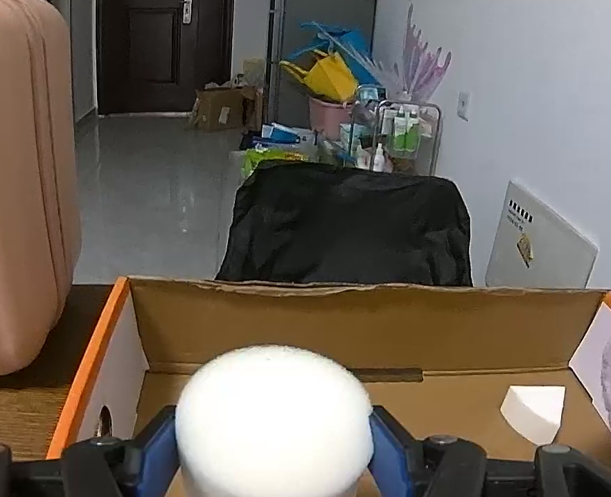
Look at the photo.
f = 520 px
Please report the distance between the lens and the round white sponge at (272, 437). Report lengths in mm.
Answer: 118
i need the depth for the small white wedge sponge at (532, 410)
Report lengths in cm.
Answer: 28.4
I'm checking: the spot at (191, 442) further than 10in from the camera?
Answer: no
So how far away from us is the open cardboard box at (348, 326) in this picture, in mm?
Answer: 316
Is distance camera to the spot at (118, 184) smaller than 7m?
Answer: yes
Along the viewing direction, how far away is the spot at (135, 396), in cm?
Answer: 28.0
